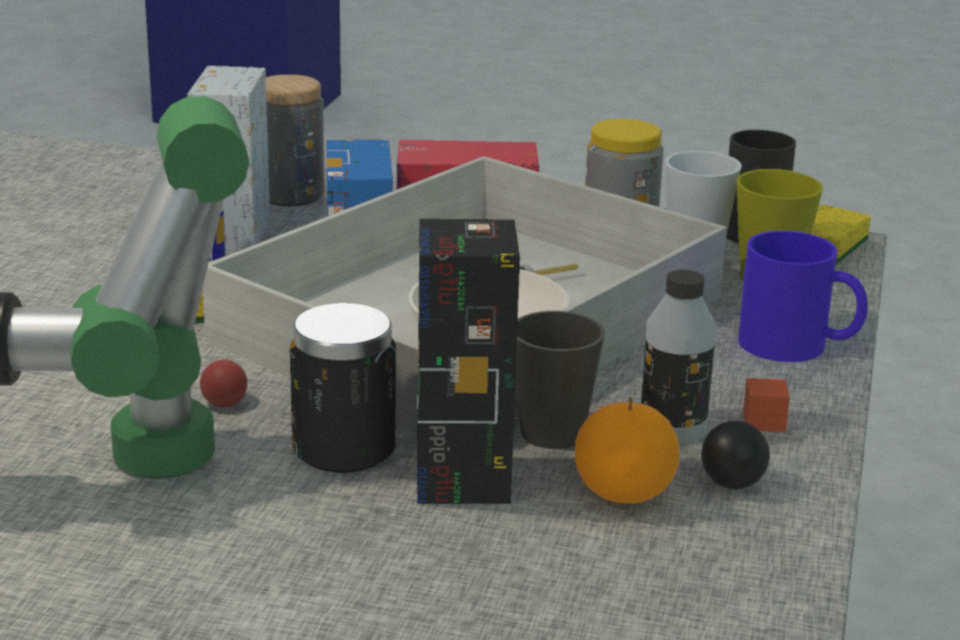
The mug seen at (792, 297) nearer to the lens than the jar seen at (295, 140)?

Yes

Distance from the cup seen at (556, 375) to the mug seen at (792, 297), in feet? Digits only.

0.9

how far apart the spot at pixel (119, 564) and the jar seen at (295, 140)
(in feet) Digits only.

2.3

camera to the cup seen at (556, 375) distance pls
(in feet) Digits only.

4.2

